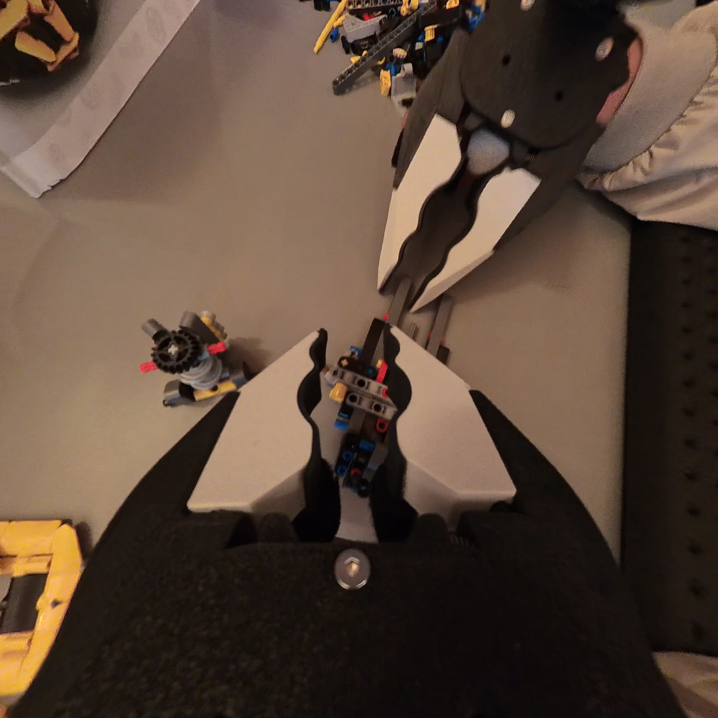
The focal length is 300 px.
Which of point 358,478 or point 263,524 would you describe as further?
point 358,478

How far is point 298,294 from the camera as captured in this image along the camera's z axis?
216 millimetres

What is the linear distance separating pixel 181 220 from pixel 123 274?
5.5cm

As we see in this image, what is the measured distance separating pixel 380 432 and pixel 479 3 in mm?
411

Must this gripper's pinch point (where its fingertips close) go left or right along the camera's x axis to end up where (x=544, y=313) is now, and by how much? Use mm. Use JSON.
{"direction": "right", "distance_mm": 147}

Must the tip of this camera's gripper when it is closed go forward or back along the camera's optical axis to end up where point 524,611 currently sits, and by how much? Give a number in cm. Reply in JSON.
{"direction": "back", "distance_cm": 10.8}

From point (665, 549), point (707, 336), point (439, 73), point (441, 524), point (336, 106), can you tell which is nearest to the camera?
point (441, 524)

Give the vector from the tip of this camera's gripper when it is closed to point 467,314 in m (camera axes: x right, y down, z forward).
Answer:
(0.083, -0.019, 0.077)

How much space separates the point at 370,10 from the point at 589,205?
0.276 metres

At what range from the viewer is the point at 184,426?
18.3cm

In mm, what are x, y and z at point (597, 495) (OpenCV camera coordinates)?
(162, 93, 204)

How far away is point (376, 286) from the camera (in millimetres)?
225

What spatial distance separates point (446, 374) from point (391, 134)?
10.34 inches

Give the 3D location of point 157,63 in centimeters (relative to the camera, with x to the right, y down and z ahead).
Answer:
(-16.9, -24.8, 25.3)

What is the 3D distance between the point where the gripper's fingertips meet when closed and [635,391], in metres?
0.216

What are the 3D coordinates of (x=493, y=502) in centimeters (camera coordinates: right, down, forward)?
(2.9, 3.1, 6.4)

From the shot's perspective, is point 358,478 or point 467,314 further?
point 467,314

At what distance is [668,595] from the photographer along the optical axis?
0.173 m

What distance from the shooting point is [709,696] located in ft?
0.505

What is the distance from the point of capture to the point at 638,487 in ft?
0.646

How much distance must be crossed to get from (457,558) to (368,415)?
0.458 ft

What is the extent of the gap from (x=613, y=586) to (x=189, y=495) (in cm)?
8.1

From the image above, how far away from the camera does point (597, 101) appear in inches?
5.64

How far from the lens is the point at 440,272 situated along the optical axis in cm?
19.6

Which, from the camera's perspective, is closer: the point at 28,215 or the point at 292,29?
the point at 28,215

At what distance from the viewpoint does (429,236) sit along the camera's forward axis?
0.243 metres

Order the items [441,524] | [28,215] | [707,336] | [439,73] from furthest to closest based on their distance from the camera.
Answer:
1. [707,336]
2. [28,215]
3. [439,73]
4. [441,524]
